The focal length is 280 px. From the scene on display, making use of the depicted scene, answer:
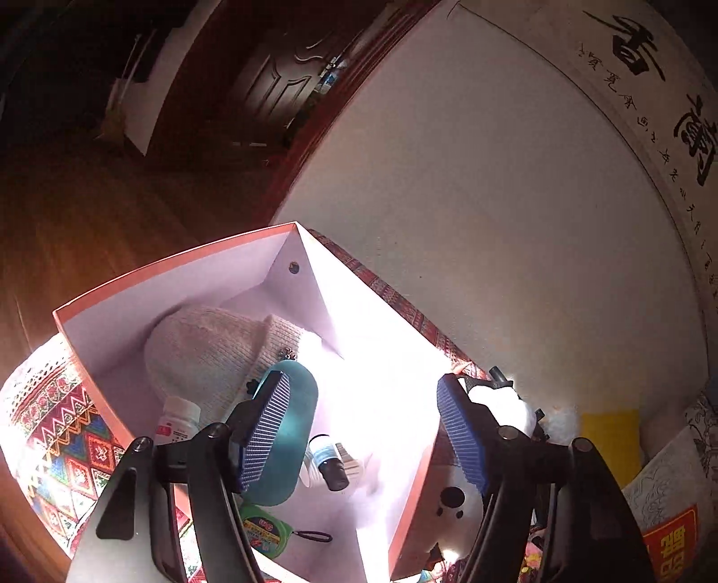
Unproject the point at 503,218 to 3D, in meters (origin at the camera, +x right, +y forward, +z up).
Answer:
(0.397, 0.666, 0.232)

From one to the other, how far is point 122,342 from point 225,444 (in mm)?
233

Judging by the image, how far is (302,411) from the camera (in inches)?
10.39

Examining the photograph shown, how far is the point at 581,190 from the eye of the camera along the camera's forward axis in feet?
1.78

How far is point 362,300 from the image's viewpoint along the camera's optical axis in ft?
1.25

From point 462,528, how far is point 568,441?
767 mm

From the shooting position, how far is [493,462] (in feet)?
0.21

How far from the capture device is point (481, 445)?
70mm

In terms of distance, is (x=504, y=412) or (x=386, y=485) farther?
(x=504, y=412)

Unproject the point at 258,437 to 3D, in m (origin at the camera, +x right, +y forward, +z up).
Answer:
(-0.033, 0.080, -0.045)

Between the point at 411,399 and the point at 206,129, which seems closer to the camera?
the point at 411,399

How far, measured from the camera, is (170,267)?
21.4 cm

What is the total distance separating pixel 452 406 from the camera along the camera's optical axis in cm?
9.6

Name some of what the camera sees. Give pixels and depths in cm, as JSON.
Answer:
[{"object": "knit hat", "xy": [210, 349], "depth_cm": 26.5}, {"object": "blue label", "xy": [328, 460], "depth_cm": 25.3}, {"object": "teal case", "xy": [287, 430], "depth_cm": 24.0}, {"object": "green tape measure", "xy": [262, 526], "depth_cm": 18.0}, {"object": "white pill bottle", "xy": [178, 419], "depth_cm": 19.0}]

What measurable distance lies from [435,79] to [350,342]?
732 mm

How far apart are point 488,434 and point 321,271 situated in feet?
1.13

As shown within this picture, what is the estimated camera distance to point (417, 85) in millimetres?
581

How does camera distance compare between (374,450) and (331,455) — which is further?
(374,450)
